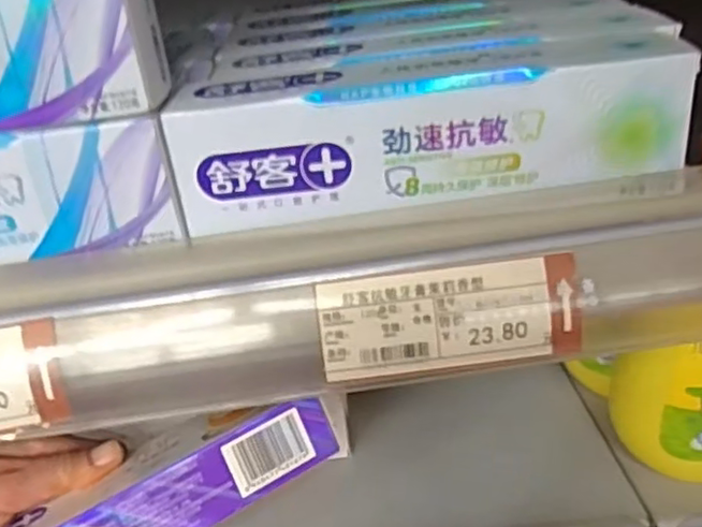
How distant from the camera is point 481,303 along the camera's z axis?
0.247 m

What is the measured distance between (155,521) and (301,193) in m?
0.165

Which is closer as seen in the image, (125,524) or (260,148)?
(260,148)

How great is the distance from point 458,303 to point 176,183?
0.365 feet

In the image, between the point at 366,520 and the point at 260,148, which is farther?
the point at 366,520

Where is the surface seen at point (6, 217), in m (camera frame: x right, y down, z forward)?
(-0.127, -0.017, 0.253)

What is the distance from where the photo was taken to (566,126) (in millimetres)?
245

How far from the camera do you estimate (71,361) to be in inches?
9.63

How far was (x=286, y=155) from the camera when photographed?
249 mm

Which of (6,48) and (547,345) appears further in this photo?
(547,345)

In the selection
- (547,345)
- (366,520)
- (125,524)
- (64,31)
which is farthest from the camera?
(366,520)

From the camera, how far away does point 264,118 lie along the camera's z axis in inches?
9.55

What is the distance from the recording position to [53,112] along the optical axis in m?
0.237

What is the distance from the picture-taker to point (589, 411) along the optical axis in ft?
1.478

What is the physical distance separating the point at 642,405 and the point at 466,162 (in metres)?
0.196

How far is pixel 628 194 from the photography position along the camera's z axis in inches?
10.14

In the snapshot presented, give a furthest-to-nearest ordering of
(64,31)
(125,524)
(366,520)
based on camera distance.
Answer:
1. (366,520)
2. (125,524)
3. (64,31)

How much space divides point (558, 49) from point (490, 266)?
8.4 cm

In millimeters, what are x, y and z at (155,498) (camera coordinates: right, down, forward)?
(-87, 105, 310)

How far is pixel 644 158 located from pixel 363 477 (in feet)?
0.840

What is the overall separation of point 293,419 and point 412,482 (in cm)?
12.0

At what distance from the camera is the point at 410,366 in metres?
0.251

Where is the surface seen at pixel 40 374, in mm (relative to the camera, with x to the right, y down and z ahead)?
(-109, 39, 243)
